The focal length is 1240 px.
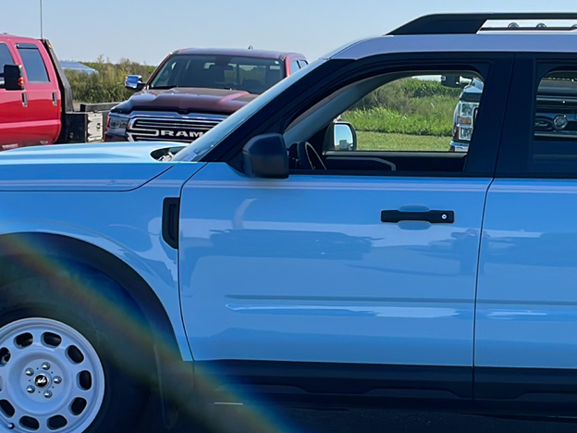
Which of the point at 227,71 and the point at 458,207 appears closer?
the point at 458,207

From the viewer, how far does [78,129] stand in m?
18.6

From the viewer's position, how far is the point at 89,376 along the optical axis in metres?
5.47

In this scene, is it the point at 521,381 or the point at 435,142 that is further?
the point at 435,142

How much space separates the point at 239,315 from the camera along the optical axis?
17.3 feet

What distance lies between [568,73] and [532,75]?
0.18 m

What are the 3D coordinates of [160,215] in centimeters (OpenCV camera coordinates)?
(-53, 0, 533)

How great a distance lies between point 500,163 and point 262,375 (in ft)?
4.44

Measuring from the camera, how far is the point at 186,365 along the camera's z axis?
536 centimetres

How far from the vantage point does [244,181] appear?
5287 millimetres

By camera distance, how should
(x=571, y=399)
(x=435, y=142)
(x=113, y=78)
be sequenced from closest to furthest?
1. (x=571, y=399)
2. (x=435, y=142)
3. (x=113, y=78)

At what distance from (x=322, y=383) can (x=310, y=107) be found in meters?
1.19

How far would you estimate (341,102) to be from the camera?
227 inches

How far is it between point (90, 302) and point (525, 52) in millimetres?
2133

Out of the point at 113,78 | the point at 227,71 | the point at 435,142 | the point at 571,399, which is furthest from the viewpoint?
the point at 113,78

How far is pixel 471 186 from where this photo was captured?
16.8ft

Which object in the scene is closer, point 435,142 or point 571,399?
point 571,399

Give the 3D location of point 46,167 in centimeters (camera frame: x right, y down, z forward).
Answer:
(-104, -21, 556)

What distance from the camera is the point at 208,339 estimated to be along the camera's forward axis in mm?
5328

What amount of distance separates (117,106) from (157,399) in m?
10.3

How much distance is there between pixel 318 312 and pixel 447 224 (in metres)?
0.66

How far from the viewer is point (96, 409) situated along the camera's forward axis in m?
5.42

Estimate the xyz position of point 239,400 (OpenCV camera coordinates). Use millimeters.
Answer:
(-209, 794, 5399)
